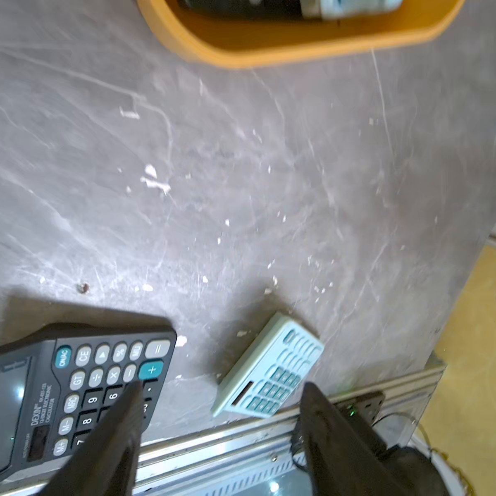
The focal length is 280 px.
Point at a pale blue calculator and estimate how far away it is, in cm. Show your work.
Location: (283, 354)
Edge pixels: (237, 412), (303, 327)
Size in pixels = √((303 - 237)² + (412 - 327)²) = 108 px
Physical size ≈ 12.0 cm
Depth = focal length × physical size / size in pixels = 280 × 12.0 / 108 = 31.1 cm
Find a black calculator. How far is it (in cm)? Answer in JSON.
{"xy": [51, 381], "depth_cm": 21.0}
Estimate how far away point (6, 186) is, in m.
0.181
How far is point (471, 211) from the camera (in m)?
0.437
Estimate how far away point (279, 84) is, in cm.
23.5
